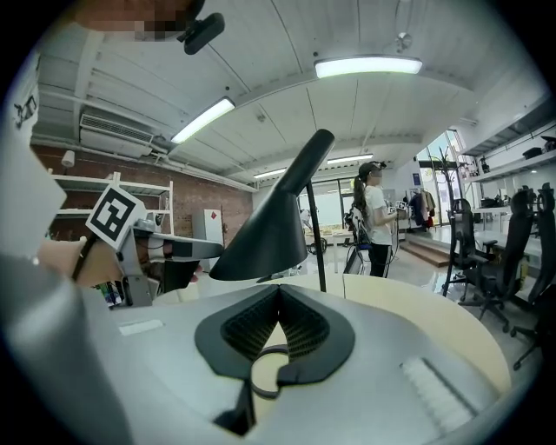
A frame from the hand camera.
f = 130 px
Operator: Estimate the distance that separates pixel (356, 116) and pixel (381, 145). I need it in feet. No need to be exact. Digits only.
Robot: 3
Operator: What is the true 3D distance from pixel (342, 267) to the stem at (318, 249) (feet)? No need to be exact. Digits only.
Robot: 8
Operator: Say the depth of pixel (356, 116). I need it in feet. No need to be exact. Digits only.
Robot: 5
